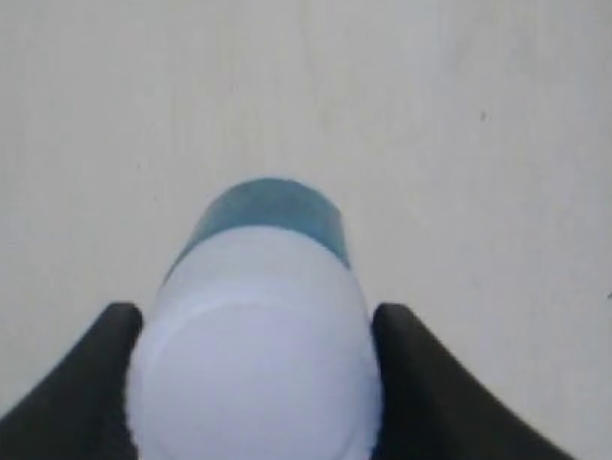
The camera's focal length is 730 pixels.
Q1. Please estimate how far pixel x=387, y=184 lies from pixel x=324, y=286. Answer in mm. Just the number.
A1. 205

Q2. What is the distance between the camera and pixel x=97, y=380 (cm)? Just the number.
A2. 9.1

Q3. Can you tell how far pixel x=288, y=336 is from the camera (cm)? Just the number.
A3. 9.2

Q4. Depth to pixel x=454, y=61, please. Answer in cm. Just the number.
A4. 30.1

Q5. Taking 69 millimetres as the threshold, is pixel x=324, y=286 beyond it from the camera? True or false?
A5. True

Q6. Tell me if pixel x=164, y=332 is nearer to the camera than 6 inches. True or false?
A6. True

